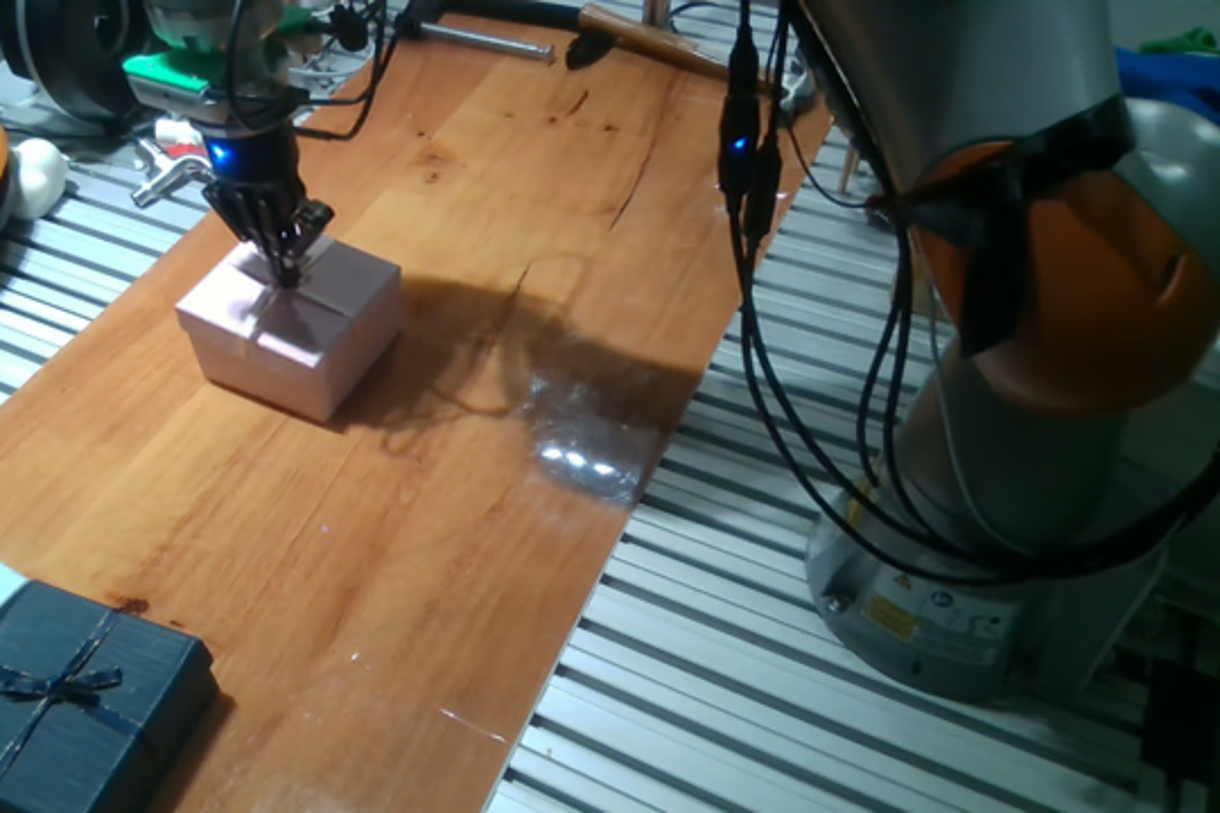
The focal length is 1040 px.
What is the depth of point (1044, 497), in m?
0.65
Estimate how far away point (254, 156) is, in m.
0.84
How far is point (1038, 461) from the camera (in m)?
0.65
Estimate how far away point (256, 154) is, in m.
0.84
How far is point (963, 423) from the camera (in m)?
0.67
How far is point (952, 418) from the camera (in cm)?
67.8
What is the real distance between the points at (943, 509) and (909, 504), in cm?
2.6
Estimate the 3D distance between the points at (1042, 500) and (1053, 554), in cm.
4.2
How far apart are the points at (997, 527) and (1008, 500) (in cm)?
1.9
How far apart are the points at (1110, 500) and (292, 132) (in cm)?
65.9
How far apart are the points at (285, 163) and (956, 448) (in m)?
0.56
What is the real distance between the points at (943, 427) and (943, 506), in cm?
5.2
